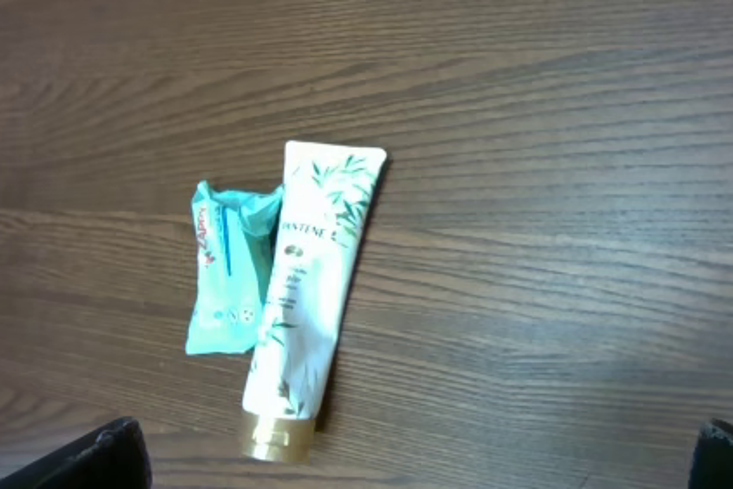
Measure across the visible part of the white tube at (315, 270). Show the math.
True size: about 20.7 cm
Edge pixels: (283, 459), (337, 146)
Size in pixels = sqrt((337 - 283)^2 + (459 - 146)^2) = 318 px
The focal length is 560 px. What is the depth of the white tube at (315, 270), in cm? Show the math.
Depth = focal length * true size / size in pixels = 560 * 20.7 / 318 = 36.5 cm
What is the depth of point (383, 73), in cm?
40.8
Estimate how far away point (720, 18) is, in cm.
33.6
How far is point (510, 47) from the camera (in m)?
0.378
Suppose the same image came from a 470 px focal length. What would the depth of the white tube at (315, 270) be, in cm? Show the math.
Depth = focal length * true size / size in pixels = 470 * 20.7 / 318 = 30.6 cm
